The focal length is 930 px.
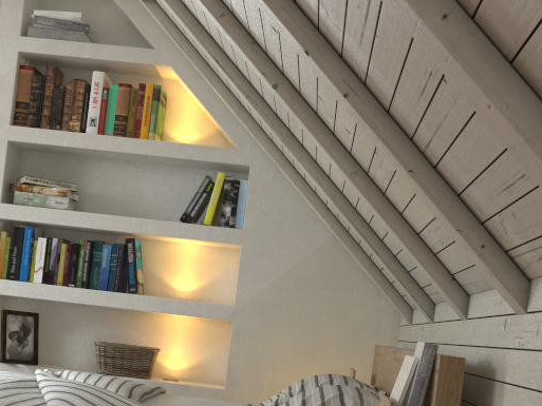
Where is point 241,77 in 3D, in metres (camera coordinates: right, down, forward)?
(-0.09, -0.37, 2.86)

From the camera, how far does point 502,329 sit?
1.72 metres

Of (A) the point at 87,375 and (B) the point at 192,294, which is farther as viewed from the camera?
(B) the point at 192,294

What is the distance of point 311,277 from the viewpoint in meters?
3.85

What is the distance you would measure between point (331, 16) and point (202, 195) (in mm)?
2499

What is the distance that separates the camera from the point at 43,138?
3.98m

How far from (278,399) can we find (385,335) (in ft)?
3.68

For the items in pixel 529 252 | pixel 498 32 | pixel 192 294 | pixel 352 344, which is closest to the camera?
pixel 498 32

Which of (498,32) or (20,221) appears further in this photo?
(20,221)

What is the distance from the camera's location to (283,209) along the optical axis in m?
3.89

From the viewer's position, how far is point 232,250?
4081mm

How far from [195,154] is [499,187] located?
2693mm

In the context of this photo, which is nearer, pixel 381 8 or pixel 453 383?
pixel 381 8

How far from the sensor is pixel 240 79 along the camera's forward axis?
9.38 ft

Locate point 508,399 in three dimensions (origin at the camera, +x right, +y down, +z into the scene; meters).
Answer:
(0.41, 0.34, 1.58)

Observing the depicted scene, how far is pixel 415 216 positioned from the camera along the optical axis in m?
2.04

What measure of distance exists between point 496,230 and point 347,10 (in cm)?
43

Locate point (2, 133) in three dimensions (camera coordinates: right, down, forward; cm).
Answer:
(-114, -29, 399)

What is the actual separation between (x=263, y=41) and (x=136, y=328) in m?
2.17

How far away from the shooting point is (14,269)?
3943 millimetres

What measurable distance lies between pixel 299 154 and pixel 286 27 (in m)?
1.20

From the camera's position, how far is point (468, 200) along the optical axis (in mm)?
1540

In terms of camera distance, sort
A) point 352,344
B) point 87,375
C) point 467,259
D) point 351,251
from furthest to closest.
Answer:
point 352,344, point 351,251, point 87,375, point 467,259
